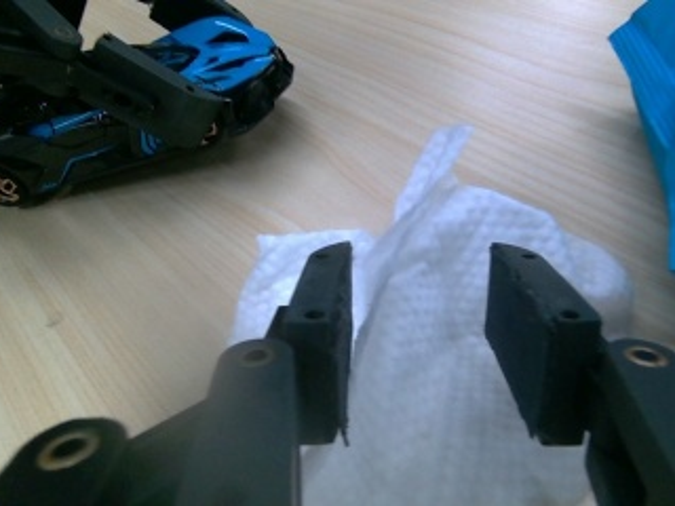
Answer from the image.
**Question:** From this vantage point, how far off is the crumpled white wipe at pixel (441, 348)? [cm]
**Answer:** roughly 10.7 centimeters

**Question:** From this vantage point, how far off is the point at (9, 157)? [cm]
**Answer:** roughly 18.7 centimeters

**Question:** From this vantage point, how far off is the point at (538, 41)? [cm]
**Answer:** roughly 21.7 centimeters

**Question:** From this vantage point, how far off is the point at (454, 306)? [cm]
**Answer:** roughly 11.0 centimeters

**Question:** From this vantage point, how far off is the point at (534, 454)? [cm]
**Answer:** roughly 8.8 centimeters

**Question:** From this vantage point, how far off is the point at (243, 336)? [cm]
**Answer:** roughly 11.8 centimeters

